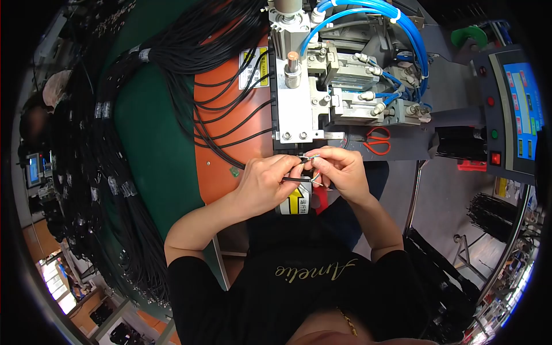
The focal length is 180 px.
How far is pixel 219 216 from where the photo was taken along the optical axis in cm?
25.9

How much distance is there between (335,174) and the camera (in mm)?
252

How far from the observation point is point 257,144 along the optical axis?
298mm

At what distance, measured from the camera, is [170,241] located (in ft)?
0.872

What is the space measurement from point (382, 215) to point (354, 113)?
0.630 feet

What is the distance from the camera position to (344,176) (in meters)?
0.249

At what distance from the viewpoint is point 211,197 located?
1.054 feet

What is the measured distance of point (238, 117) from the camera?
11.40 inches

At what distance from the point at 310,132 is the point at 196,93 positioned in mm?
232

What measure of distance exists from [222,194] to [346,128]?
321mm

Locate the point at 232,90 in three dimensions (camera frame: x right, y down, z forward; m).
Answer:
(-0.082, -0.141, 0.282)

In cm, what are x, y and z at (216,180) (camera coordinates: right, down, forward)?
(-11.5, 1.9, 31.4)

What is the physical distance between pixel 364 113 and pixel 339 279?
10.31 inches

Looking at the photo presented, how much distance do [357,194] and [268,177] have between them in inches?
5.49

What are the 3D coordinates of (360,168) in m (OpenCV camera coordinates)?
(0.123, -0.003, 0.247)

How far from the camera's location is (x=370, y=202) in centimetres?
26.1

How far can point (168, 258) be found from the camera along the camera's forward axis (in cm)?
25.6

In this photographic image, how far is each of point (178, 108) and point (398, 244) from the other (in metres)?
0.548
